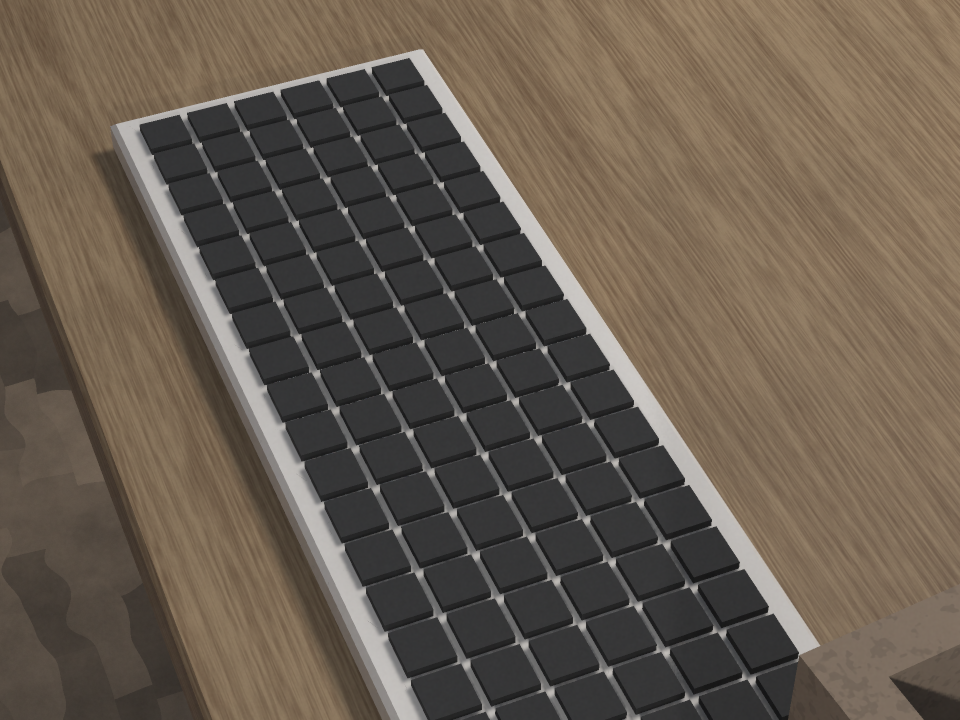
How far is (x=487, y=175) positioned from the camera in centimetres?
80.6

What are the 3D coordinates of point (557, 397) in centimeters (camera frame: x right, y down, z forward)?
(2.6, 1.3, 71.8)

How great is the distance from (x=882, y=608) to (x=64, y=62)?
0.411 m

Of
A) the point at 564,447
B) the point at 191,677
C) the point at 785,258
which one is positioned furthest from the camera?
the point at 785,258

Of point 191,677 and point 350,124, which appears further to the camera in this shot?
point 350,124

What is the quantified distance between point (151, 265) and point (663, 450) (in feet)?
0.694

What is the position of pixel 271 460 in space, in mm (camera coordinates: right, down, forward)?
(-68, 33, 703)

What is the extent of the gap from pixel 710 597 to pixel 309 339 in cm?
17.2

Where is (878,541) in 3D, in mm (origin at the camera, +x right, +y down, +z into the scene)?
(129, 59, 696)

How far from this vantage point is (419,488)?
0.689 m

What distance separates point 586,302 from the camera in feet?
2.480

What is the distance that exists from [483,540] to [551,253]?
0.141 m

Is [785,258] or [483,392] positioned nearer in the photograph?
[483,392]

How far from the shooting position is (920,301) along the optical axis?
777 mm

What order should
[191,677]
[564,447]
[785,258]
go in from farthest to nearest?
[785,258] → [564,447] → [191,677]

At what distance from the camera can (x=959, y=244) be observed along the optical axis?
0.800 meters

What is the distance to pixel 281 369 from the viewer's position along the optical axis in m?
0.727

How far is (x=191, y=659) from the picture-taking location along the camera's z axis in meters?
0.661

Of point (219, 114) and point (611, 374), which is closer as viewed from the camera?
point (611, 374)

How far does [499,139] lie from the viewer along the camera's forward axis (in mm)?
843

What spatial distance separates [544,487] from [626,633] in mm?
64

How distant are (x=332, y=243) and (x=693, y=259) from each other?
13.4 cm

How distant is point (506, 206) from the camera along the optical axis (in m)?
0.788
